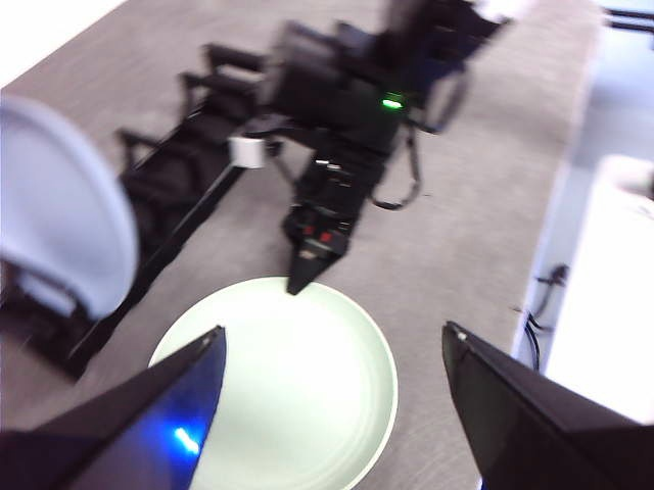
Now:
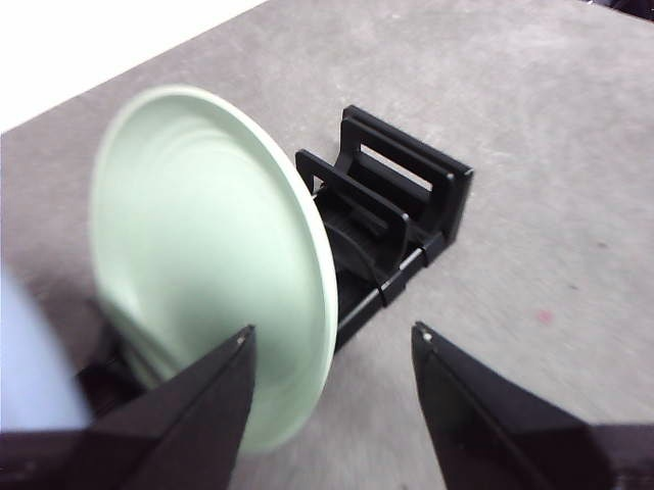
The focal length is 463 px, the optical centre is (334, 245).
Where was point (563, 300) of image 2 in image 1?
hidden
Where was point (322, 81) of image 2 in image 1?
[188, 42]
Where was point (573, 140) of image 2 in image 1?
hidden
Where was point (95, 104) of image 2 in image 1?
[22, 91]
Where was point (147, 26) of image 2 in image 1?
[45, 29]
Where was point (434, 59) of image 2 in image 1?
[264, 14]
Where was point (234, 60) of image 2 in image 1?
[118, 42]
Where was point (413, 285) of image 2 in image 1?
hidden
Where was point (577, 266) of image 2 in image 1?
hidden
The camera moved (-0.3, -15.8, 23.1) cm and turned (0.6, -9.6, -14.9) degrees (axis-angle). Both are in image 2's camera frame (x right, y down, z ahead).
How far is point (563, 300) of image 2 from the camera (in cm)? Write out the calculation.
In image 1: hidden, so can't triangulate
Depth ≈ 34.3 cm
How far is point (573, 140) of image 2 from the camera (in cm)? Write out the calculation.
In image 1: hidden, so can't triangulate
Depth ≈ 45.1 cm
